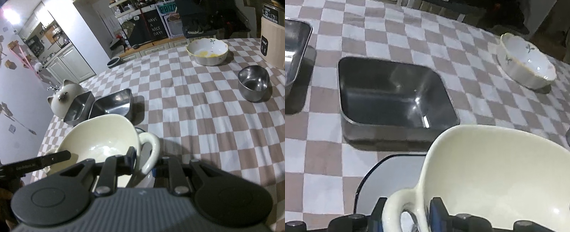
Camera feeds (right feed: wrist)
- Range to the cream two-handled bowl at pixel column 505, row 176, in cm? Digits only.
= 21.2
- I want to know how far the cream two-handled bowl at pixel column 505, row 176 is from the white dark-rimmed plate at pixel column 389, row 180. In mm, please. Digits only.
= 99
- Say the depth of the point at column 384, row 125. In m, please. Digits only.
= 0.274
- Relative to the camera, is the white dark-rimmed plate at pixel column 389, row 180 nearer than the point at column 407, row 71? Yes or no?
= yes
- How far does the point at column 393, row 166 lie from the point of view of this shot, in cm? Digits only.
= 24.5
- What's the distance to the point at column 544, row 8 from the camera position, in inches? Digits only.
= 89.7
